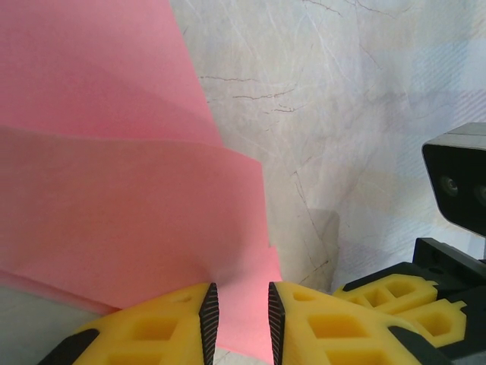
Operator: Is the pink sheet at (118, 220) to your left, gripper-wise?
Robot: Yes
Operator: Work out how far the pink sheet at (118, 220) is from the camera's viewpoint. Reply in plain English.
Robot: The photo places the pink sheet at (118, 220) at a depth of 0.070 metres.
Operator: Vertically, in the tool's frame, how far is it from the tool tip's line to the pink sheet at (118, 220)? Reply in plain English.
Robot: The gripper's vertical error to the pink sheet at (118, 220), expressed in its own frame, is 0.034 metres up.
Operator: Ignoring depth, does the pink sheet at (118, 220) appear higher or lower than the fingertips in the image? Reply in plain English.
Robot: The pink sheet at (118, 220) is higher in the image.
